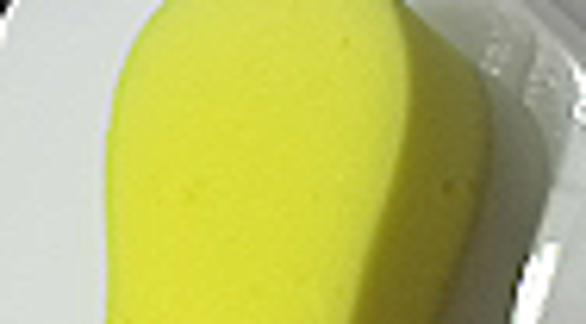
Q1. Which has more distance from the camera: the spot at (414,183) or the spot at (464,264)?
A1. the spot at (464,264)

Q2. Any idea how far the spot at (21,65) is from the spot at (458,289)? Round it.
A2. 38 cm

Q3. Identify whichever of the spot at (458,289) and the spot at (21,65) lies farther from the camera.
A3. the spot at (21,65)

